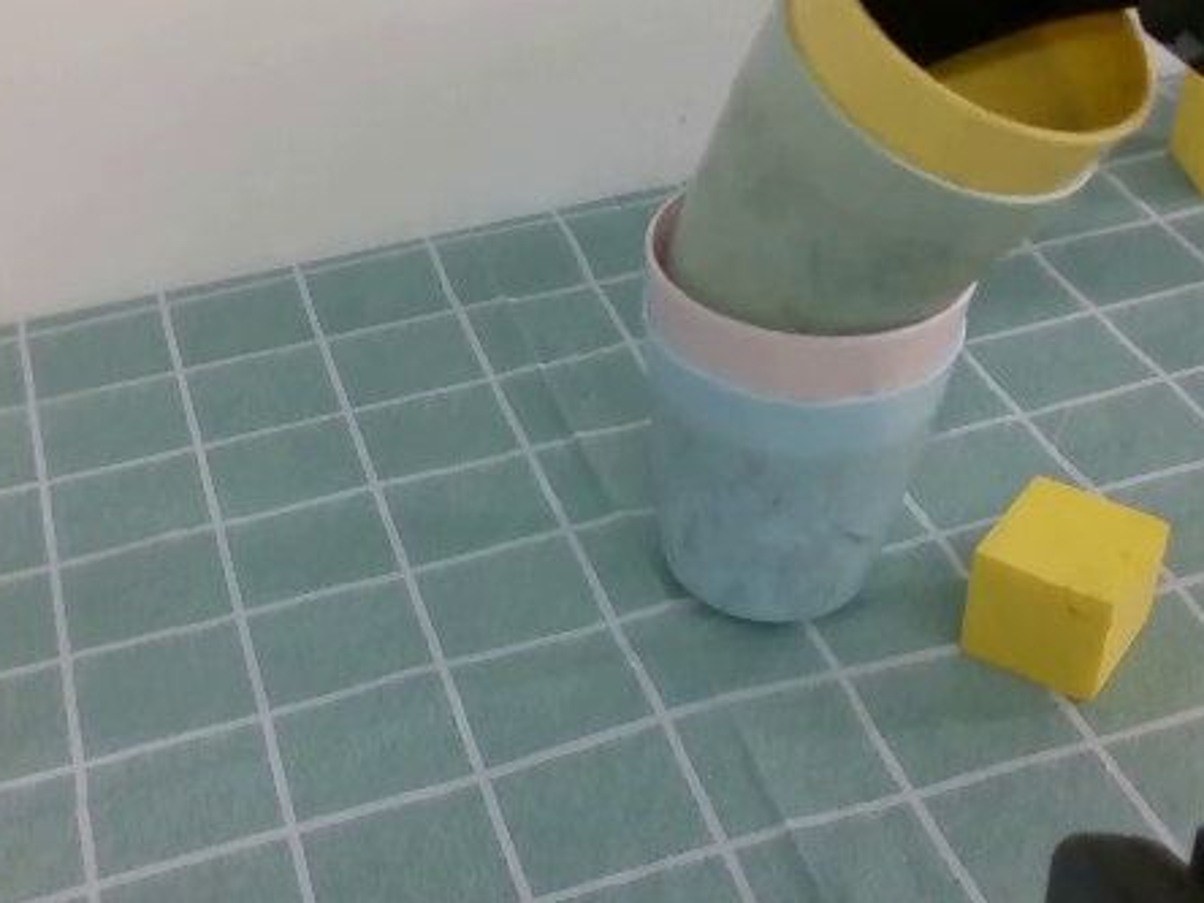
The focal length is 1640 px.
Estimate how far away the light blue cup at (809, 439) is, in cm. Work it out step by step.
Physical span ≈ 6.9 cm
Edges: (654, 394), (909, 469)
Span in the image = √((909 − 654)² + (469 − 394)²) = 266 px
Distance from the camera = focal length × physical span ÷ span in the image = 1640 × 6.9 ÷ 266 = 42.5 cm
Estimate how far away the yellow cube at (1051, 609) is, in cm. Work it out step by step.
Physical span ≈ 5.0 cm
Edges: (1026, 675), (1097, 493)
Span in the image = √((1097 − 1026)² + (675 − 493)²) = 195 px
Distance from the camera = focal length × physical span ÷ span in the image = 1640 × 5.0 ÷ 195 = 42.1 cm
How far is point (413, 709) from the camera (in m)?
0.434
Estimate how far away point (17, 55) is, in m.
0.534
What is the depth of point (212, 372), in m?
0.558
